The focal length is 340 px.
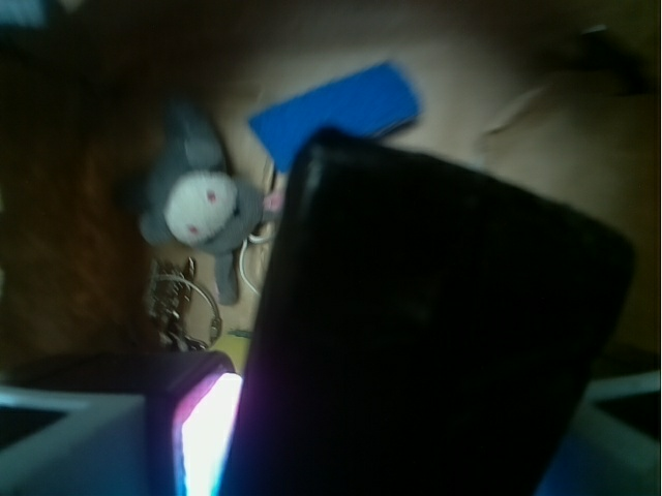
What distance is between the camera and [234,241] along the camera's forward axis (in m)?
0.156

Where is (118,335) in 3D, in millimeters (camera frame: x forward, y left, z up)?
(182, 107, -45)

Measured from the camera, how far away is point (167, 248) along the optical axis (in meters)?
0.177

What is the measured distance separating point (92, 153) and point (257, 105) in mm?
90

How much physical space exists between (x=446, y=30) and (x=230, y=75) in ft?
0.337

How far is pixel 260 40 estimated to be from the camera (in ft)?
0.514

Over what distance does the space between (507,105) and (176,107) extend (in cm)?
15.0

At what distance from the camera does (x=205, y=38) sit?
156mm

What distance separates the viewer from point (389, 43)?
0.153m

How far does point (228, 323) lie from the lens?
0.177m

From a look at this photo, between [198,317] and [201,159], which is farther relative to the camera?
[198,317]

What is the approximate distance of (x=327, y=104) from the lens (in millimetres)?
140

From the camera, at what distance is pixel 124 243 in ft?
0.580

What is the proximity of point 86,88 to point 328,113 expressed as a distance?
4.96 inches

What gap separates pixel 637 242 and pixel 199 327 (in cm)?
22.1

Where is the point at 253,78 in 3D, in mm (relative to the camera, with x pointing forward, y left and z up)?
(160, 29, 84)

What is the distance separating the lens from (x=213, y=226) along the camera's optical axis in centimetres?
14.1

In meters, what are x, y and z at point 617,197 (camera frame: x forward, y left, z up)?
(0.147, -0.141, 0.026)

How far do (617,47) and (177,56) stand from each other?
0.651 ft
